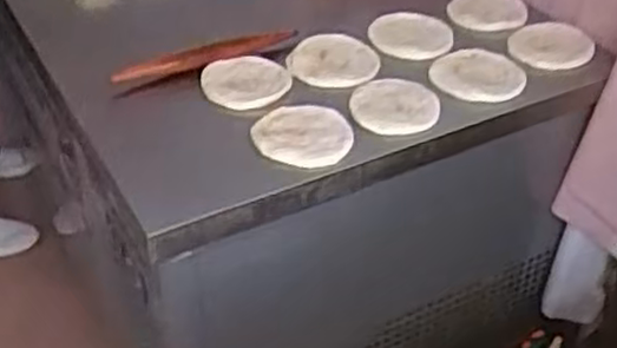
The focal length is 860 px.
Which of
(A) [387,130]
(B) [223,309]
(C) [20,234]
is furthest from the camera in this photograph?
(C) [20,234]

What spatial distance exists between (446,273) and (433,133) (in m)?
0.306

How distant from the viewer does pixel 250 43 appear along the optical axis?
132.2cm

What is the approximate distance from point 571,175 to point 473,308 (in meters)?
0.323

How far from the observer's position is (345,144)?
112.5 cm

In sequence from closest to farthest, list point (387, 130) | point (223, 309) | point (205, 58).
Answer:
point (387, 130) → point (205, 58) → point (223, 309)

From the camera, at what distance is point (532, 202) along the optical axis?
136.8 cm

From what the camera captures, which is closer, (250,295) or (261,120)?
(261,120)

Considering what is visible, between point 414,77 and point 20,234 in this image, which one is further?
point 20,234

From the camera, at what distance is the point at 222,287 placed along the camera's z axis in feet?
4.657

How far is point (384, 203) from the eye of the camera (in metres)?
1.231

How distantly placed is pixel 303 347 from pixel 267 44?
1.712 ft

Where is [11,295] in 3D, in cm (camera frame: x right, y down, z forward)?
(-74.6, 30.5, 215.4)

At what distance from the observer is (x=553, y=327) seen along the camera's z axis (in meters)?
1.553

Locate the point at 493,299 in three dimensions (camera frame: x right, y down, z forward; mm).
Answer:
(331, 223, 1533)

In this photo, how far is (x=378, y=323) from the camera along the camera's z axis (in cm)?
143.5

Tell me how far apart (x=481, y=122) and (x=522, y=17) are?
24.9cm

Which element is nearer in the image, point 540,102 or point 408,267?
point 540,102

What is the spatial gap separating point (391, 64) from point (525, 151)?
0.775 feet

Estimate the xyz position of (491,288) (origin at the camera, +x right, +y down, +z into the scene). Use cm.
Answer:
(32.1, 20.0, 150.4)

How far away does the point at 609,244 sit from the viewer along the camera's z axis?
1.430m

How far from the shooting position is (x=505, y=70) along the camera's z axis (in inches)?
48.62

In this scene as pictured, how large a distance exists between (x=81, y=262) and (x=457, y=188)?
1.068m
